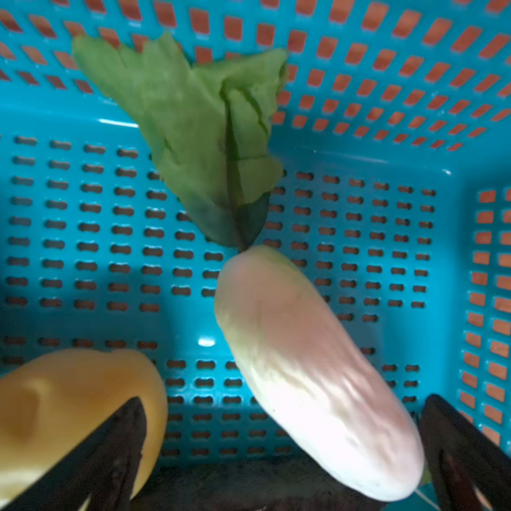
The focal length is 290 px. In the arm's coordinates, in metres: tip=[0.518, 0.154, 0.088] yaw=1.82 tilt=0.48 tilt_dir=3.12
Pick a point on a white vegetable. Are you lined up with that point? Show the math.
White vegetable: at (310, 367)
Going straight down, the gripper lands at: (275, 383)
Gap right in the image ~ 0.014 m
Gap up in the image ~ 0.006 m
Image right, in the arm's axes = (cos(yaw), sin(yaw)) = (cos(1.82), sin(1.82)) = (-0.247, 0.969)
Image up, in the arm's axes = (-sin(yaw), cos(yaw)) = (-0.969, -0.247)
Move = gap right * image right + gap up * image up = 0.014 * (-0.247, 0.969) + 0.006 * (-0.969, -0.247) = (-0.009, 0.012) m
New position = tip + move = (0.518, 0.154) + (-0.009, 0.012) = (0.509, 0.166) m
Distance to move = sqrt((-0.009)**2 + 0.012**2) = 0.015 m
Lined up (within 0.02 m)? 0.015 < 0.02, so yes
